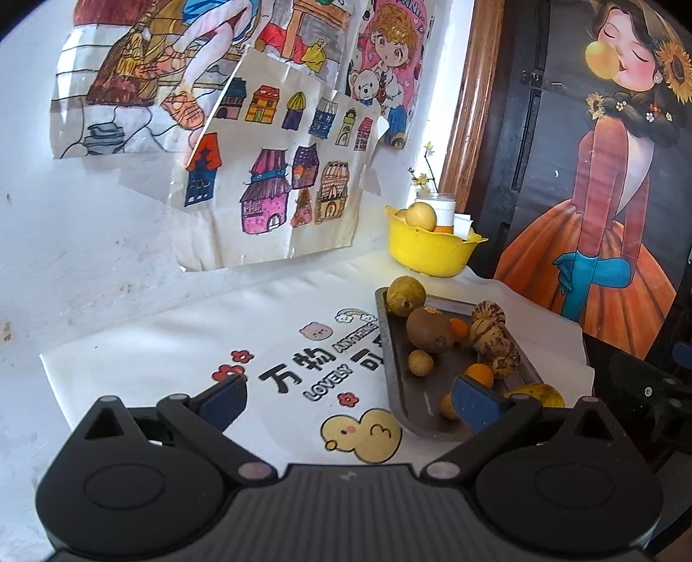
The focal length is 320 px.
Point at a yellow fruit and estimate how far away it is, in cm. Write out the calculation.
Pixel: (421, 215)
Edges: (406, 210), (437, 219)
Size in the image = sqrt((437 - 406)^2 + (219 - 210)^2) = 32 px
Actual size: about 5.7 cm
Depth = focal length * actual size / size in the image = 320 * 5.7 / 32 = 57.0 cm
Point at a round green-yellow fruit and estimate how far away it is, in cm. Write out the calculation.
Pixel: (405, 290)
Edges: (387, 308), (422, 285)
Size in the image = sqrt((422 - 387)^2 + (308 - 285)^2) = 42 px
Actual size: about 5.7 cm
Depth = focal length * actual size / size in the image = 320 * 5.7 / 42 = 43.4 cm
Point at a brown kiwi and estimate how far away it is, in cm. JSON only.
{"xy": [429, 330], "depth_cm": 34.7}
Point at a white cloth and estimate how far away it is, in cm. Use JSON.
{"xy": [216, 337], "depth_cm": 30.9}
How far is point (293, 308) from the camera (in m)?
0.40
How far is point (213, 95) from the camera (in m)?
0.26
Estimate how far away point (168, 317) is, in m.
0.31
